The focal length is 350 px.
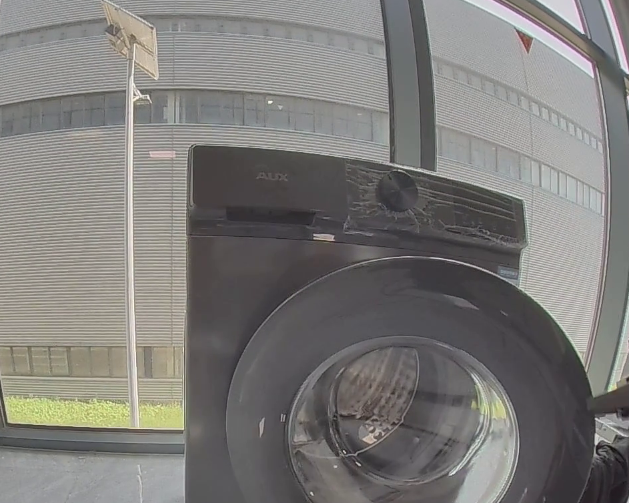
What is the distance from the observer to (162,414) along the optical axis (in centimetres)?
102.6

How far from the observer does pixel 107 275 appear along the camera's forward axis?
98.1 cm

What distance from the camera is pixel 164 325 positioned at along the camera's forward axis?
1039mm

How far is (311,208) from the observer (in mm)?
488

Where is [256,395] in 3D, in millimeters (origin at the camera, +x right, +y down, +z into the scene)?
(-71, 192, 438)

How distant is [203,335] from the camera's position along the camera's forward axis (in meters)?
0.447

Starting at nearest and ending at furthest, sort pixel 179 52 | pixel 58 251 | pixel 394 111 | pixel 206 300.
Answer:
pixel 206 300
pixel 58 251
pixel 179 52
pixel 394 111

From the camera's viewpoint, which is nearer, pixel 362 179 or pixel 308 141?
pixel 362 179

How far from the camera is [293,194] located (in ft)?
1.580

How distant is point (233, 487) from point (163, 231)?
82.2 centimetres

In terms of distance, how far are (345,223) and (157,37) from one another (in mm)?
1020

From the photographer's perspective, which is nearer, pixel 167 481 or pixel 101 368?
pixel 167 481

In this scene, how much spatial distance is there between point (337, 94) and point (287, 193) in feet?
2.995

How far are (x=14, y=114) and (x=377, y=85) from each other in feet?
4.114

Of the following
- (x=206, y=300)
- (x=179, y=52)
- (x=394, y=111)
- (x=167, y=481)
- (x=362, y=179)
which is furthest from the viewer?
(x=394, y=111)

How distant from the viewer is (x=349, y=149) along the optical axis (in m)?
1.261

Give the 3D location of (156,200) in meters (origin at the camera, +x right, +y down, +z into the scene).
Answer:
(-0.482, -0.181, 1.040)

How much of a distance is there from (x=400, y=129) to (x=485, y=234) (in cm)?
78.8

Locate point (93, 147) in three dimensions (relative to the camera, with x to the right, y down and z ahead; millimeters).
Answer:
(-666, -377, 977)

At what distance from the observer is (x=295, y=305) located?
17.88 inches

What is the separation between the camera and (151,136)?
1.037m

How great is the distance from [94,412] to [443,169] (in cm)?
151.8

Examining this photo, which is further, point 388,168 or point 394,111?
point 394,111
